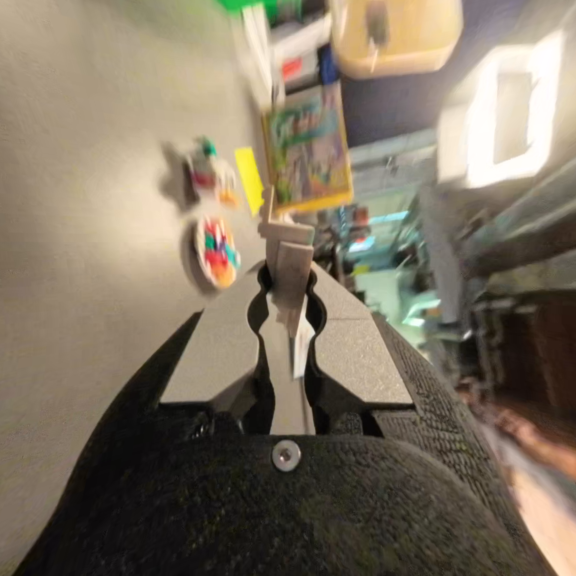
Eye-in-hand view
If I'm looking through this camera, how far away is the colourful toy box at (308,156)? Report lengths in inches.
About 16.8 in
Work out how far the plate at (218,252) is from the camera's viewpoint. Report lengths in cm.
About 20.4 cm
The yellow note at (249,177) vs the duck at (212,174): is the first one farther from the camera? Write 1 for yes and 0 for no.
1
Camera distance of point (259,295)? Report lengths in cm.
About 10.5 cm
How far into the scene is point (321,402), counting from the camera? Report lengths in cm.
About 7.3 cm
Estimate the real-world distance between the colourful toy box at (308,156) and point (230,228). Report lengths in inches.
About 10.0 in
